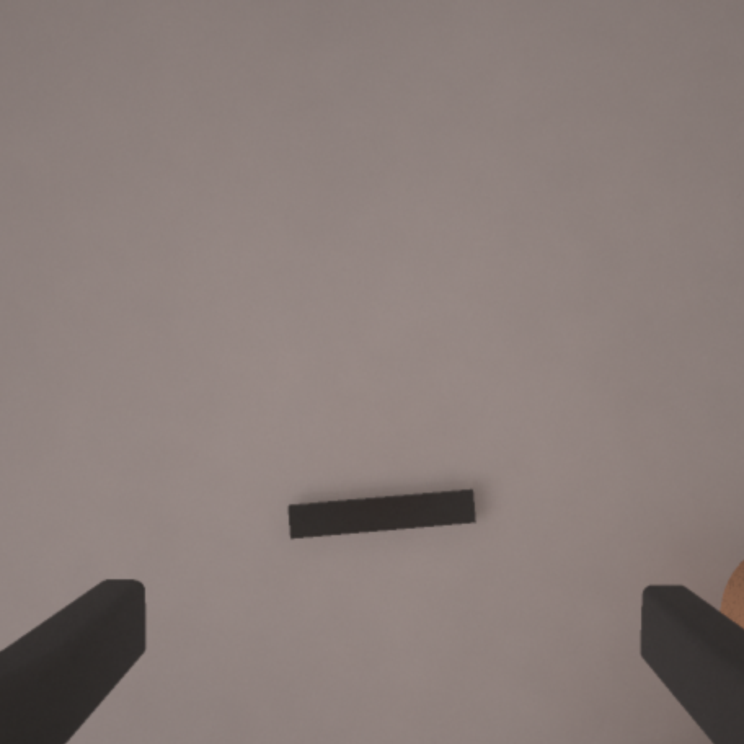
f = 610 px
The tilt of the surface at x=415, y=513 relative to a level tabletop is 0°.
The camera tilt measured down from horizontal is 86°.
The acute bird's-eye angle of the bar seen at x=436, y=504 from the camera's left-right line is 5°.
